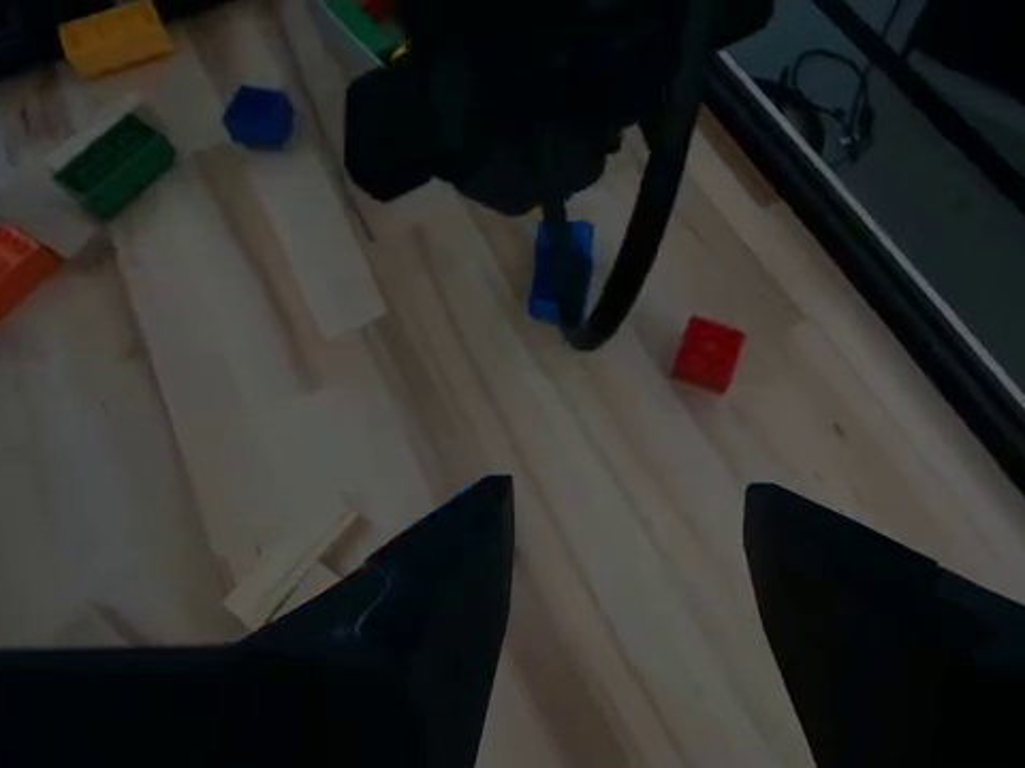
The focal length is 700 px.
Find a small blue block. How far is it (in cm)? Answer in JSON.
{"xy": [259, 116], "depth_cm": 44.4}
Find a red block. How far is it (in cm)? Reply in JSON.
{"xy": [710, 344], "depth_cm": 38.0}
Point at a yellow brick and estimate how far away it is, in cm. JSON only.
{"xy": [118, 39], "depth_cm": 47.5}
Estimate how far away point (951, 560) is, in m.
0.353
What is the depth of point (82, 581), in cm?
34.9
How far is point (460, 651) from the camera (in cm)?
7.3
